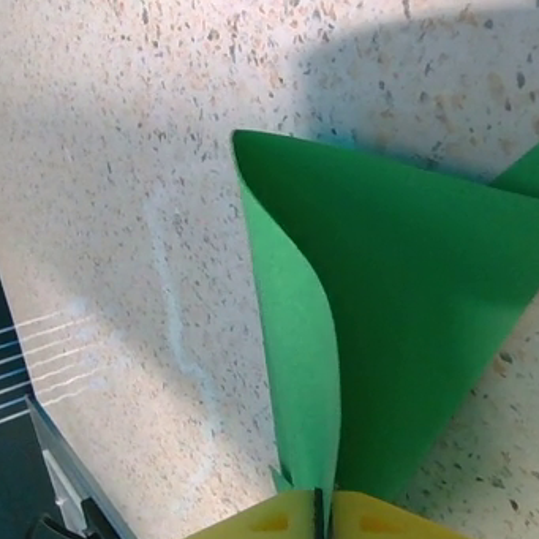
My fingers reach the green paper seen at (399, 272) once I move 1.4 centimeters to the right, 2.4 centimeters up and 4.0 centimeters forward.
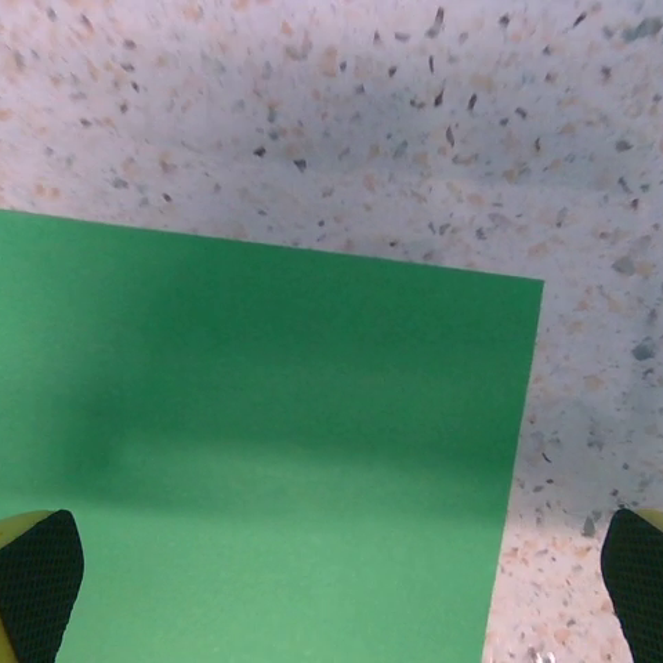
My fingers reach the paper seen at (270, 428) once I move 1.4 centimeters to the left, 0.6 centimeters up and 2.3 centimeters forward.
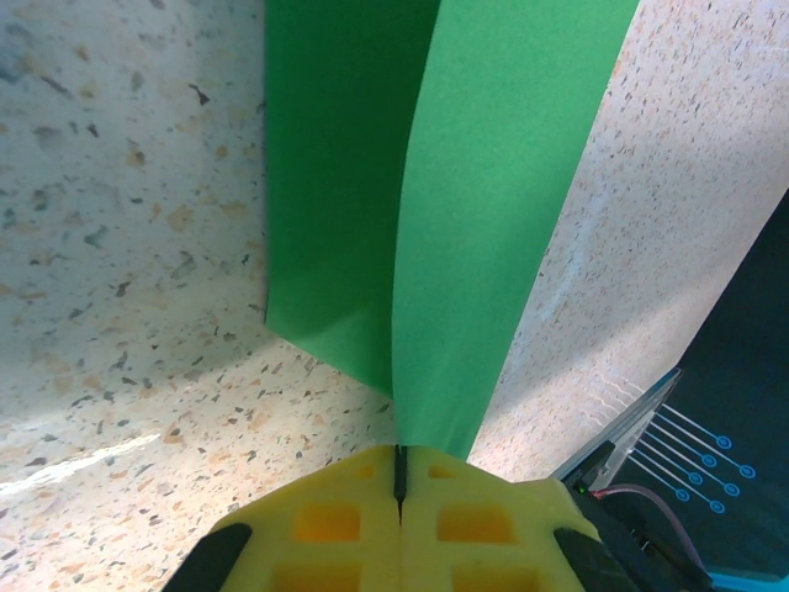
My fingers reach the green paper seen at (379, 222) once I move 0.4 centimeters to the left, 4.6 centimeters up and 1.2 centimeters forward.
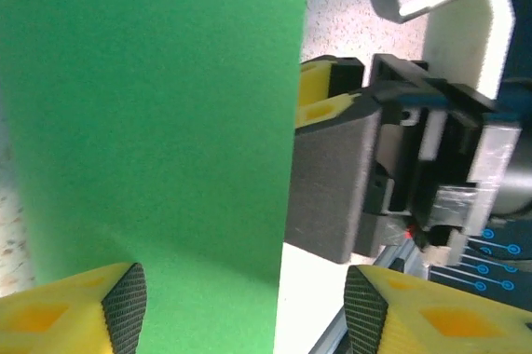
My fingers reach the green paper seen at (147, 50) once I move 2.2 centimeters to the left, 5.5 centimeters up and 1.5 centimeters forward.
